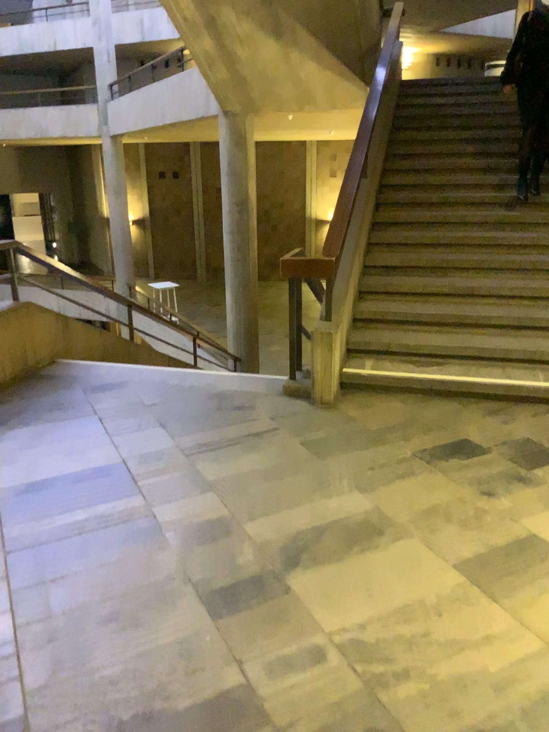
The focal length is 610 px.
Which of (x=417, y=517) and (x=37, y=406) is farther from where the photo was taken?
(x=37, y=406)

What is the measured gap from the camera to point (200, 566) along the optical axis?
2326 mm

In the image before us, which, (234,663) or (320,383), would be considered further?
(320,383)

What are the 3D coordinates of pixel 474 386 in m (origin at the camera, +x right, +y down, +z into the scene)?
(1.33, 0.19, 3.99)

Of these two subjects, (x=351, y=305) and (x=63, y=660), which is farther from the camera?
(x=351, y=305)

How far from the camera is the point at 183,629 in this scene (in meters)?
2.01

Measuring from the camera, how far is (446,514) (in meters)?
2.65

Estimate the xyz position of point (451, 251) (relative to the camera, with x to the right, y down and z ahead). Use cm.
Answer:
(143, -85, 486)

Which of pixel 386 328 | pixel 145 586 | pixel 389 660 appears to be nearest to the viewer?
pixel 389 660

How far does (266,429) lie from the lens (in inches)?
139

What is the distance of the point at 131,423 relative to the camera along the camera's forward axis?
3.64 m

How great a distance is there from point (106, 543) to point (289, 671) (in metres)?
0.99

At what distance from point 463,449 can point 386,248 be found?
214 cm

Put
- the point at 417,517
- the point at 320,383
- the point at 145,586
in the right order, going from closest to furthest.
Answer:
the point at 145,586
the point at 417,517
the point at 320,383

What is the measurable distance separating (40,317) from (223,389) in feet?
5.19

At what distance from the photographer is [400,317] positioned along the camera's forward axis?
4.50 metres

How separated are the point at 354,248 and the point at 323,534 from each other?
2142 mm

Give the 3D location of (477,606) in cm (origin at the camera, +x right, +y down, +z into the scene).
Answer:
(71, 86, 210)

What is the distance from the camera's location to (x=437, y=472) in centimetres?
302

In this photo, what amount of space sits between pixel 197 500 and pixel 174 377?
171 centimetres

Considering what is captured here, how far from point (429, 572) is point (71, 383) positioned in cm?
296

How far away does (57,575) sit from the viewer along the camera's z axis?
89.8 inches

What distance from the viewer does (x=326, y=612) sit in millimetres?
2078
